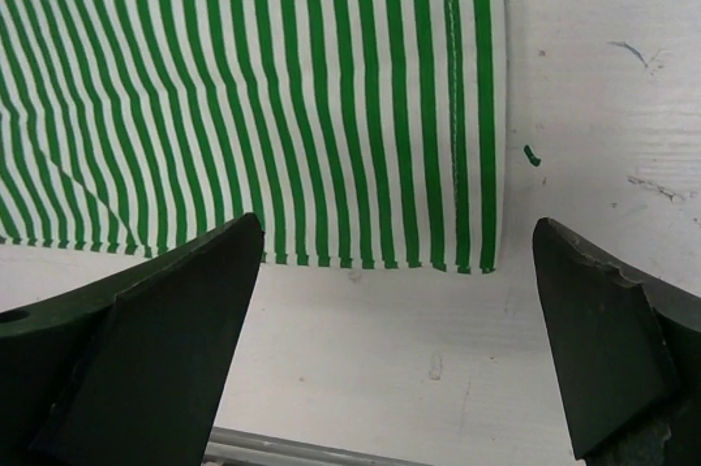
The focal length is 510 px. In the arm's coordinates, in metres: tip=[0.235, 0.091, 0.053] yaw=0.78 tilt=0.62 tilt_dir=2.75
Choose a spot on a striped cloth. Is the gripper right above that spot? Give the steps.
Striped cloth: pixel (262, 33)
Going straight down, the gripper lands at: (431, 185)
Gap right in the image ≈ -0.063 m
Gap up in the image ≈ 0.053 m
Image right, in the arm's axes = (cos(yaw), sin(yaw)) = (cos(0.78), sin(0.78)) = (0.711, 0.703)
Image up, in the arm's axes = (-sin(yaw), cos(yaw)) = (-0.703, 0.711)
Move = gap right · image right + gap up · image up = -0.063 · (0.711, 0.703) + 0.053 · (-0.703, 0.711) = (-0.082, -0.007) m
New position = tip + move = (0.235, 0.091) + (-0.082, -0.007) = (0.153, 0.084) m
Length of the move = √((-0.082)² + (-0.007)²) = 0.082 m
Lined up (within 0.02 m)? 0.082 ≥ 0.02, so no
